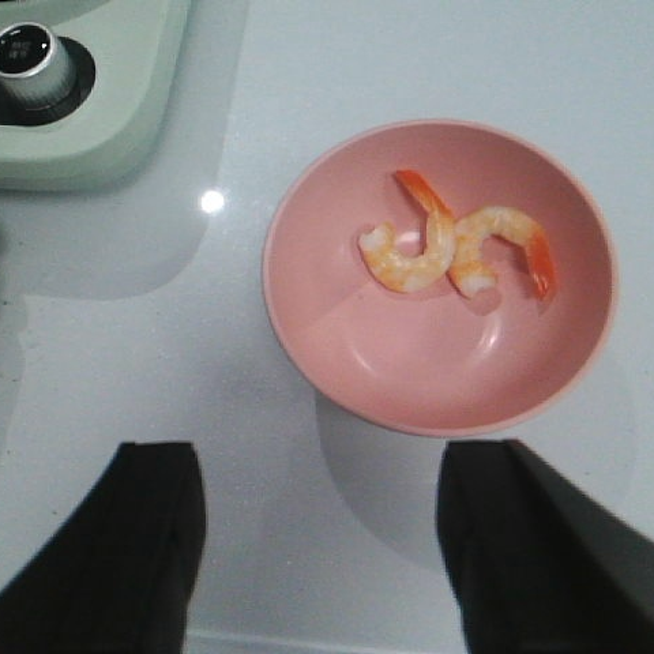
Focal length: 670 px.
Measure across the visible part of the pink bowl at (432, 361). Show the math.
Physical span ≈ 13.5 cm
Edges: (263, 278), (616, 278)
Span in the image = 616 - 263 = 353 px
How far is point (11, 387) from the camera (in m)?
0.32
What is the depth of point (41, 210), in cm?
35.1
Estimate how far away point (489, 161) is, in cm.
28.9
